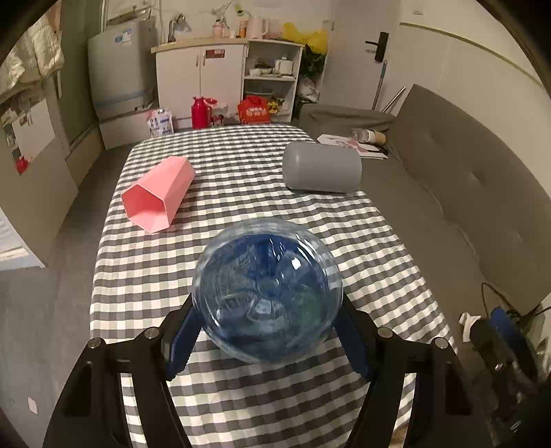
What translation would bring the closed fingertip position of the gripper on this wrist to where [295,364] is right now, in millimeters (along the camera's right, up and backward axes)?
(25, -77, -29)

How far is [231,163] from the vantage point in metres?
0.341

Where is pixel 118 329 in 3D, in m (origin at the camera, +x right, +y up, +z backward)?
(-0.145, -0.091, -0.153)

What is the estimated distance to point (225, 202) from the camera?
0.278 m

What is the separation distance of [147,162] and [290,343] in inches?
14.98

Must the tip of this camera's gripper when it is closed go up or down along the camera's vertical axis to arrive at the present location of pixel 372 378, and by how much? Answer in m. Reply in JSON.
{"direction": "down", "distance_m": 0.017}

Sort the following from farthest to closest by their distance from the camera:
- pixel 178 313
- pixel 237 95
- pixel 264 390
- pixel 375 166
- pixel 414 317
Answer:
pixel 237 95 > pixel 375 166 > pixel 414 317 > pixel 264 390 > pixel 178 313

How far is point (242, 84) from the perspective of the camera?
141.4 centimetres

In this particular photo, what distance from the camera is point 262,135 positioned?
42.0 cm

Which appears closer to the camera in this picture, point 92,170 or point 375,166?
point 375,166

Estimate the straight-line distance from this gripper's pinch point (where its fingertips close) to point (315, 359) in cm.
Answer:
9.2

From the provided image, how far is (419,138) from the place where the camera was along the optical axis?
768 mm

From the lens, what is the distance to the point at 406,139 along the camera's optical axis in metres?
0.846

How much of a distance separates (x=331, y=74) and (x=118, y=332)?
2.218 metres

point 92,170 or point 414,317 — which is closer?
point 414,317

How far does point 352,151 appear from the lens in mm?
268

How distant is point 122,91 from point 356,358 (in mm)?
1923

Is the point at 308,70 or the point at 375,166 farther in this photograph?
the point at 308,70

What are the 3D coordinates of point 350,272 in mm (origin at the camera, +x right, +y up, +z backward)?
(93, -42, -223)

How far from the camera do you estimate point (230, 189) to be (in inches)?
11.72

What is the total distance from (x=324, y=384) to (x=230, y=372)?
0.271ft

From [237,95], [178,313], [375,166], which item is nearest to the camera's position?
[178,313]

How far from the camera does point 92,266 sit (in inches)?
27.63

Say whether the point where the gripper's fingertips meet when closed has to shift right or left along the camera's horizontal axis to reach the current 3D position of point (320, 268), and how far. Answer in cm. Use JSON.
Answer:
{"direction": "right", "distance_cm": 2.6}

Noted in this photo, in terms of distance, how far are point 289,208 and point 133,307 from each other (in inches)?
8.82

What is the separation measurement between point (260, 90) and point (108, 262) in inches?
79.29

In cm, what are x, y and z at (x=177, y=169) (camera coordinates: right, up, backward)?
(-11.1, 8.3, -23.7)
